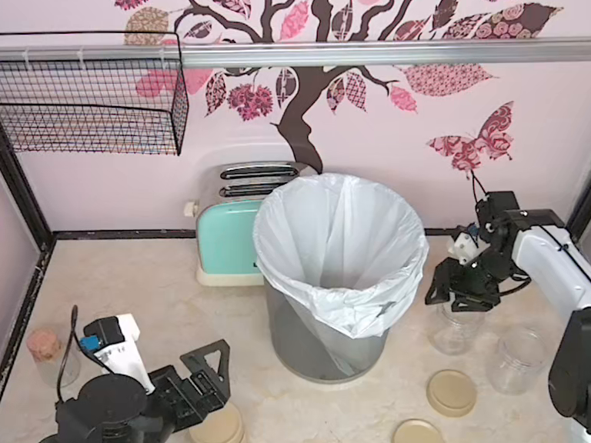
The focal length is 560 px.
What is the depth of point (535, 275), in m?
0.73
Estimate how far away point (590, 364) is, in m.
0.59
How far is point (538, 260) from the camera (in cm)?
70.8
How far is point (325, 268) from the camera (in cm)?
101.9
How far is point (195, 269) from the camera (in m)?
1.13
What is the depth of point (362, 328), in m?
0.80
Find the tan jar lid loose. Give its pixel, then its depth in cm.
(451, 392), 98.3 cm
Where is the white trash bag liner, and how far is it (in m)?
(354, 251), 0.989 m
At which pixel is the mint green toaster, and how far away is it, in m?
(225, 208), 1.022 m
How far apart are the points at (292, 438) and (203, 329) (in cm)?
28.2
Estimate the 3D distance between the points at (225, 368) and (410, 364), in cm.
49.8
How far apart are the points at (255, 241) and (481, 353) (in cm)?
50.0
